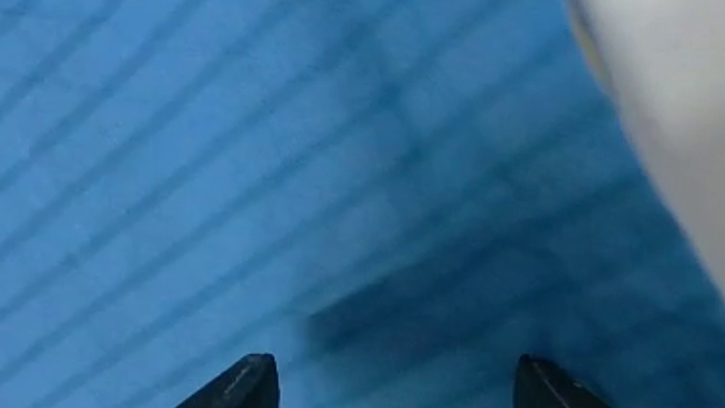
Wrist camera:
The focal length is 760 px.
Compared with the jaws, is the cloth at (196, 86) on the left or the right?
left
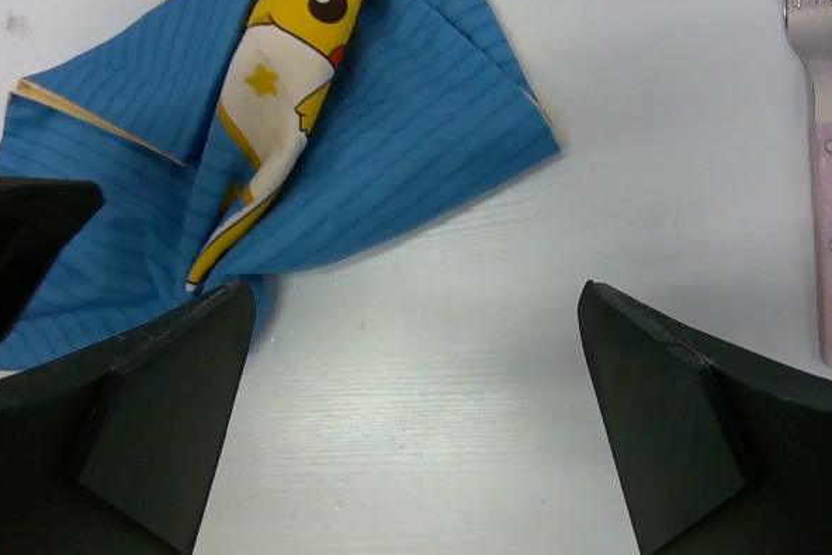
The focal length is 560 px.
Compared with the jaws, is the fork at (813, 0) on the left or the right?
right
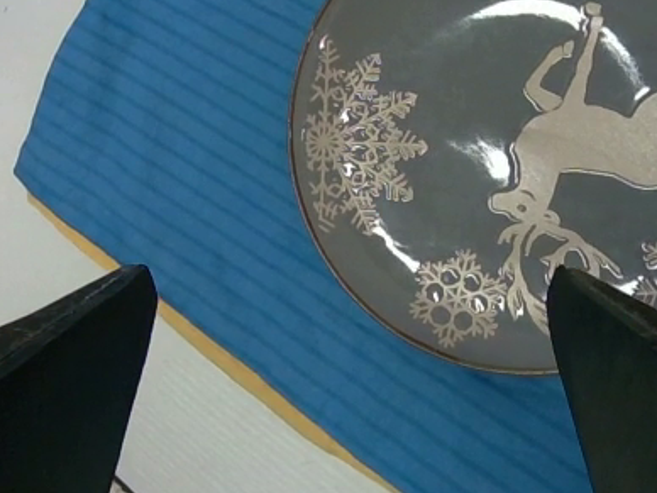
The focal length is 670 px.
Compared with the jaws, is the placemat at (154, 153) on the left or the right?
left
